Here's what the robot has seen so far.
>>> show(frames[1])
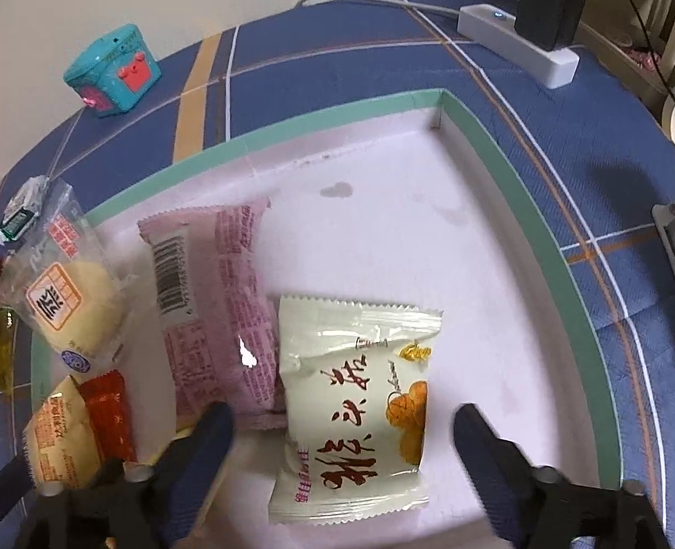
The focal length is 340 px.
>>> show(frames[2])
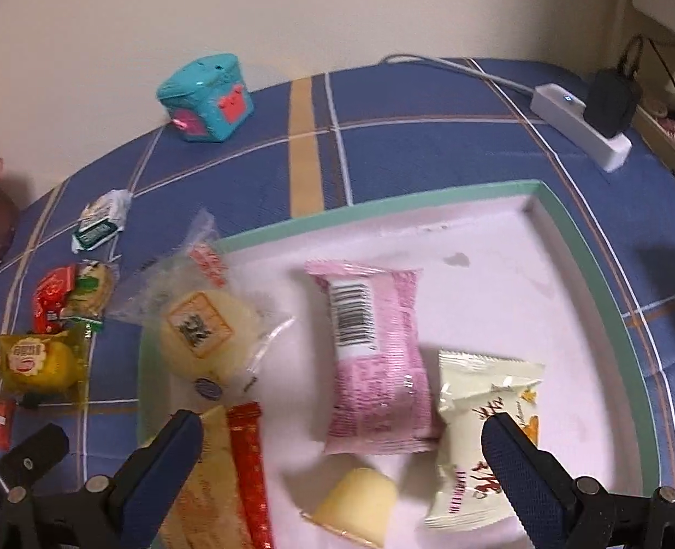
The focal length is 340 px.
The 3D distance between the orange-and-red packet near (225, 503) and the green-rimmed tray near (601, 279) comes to 25 centimeters.
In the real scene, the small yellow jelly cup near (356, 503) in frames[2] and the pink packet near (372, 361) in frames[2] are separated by 7 centimeters, point to point.
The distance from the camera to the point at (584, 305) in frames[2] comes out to 18 centimeters.
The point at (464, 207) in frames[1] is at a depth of 17 centimeters.
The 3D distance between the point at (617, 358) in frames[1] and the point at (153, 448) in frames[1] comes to 25 centimeters.
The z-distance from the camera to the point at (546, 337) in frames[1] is 13 centimeters.
